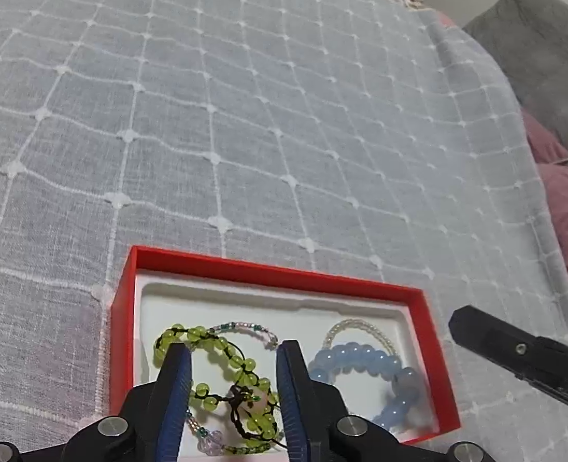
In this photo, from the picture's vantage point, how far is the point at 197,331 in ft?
0.518

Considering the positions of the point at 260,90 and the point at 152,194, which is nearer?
the point at 152,194

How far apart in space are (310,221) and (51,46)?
1.004 ft

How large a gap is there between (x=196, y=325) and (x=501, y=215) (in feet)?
1.930

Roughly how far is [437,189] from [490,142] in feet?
0.782

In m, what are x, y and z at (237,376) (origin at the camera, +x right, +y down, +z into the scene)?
(-0.019, 0.063, 0.156)

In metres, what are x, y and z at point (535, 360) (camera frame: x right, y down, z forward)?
(0.113, 0.054, 0.135)

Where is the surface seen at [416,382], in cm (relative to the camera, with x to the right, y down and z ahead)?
(8.1, 8.9, 20.6)

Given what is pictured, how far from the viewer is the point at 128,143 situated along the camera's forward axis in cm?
26.3

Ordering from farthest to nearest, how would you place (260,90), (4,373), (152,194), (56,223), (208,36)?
(208,36) → (260,90) → (152,194) → (56,223) → (4,373)

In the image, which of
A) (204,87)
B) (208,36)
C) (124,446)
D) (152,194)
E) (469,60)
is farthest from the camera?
(469,60)

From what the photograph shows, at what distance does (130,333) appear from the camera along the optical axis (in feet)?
0.424

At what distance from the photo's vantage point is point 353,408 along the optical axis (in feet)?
0.593

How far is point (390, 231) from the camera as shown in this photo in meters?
0.373

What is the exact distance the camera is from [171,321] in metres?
0.157

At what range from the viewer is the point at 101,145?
24.9cm

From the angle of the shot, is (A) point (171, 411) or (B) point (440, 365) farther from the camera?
(B) point (440, 365)

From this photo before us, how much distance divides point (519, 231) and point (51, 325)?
659 mm

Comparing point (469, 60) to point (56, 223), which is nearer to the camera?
point (56, 223)

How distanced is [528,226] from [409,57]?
0.395m

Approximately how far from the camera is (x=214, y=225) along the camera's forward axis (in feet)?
0.834

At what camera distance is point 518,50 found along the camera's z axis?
1.112 metres

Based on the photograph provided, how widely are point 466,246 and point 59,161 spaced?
0.445 meters
